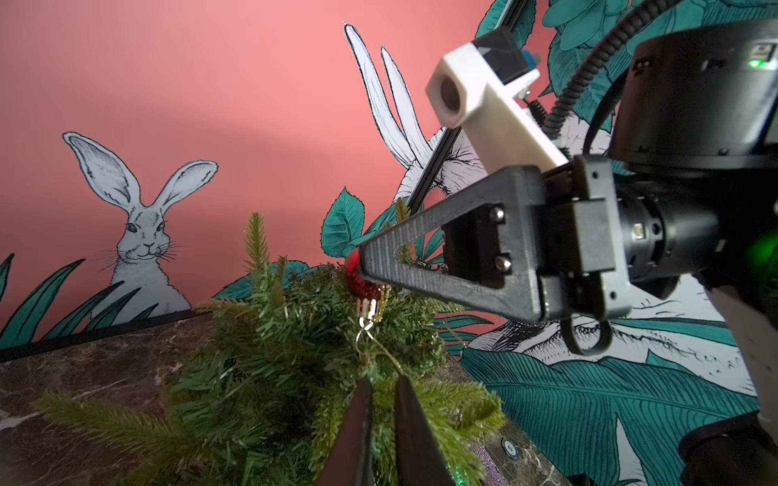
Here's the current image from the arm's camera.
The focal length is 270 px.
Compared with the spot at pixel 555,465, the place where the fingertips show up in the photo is higher.
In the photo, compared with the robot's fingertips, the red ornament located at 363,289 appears higher.
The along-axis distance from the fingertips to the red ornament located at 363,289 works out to 4.4 centimeters.
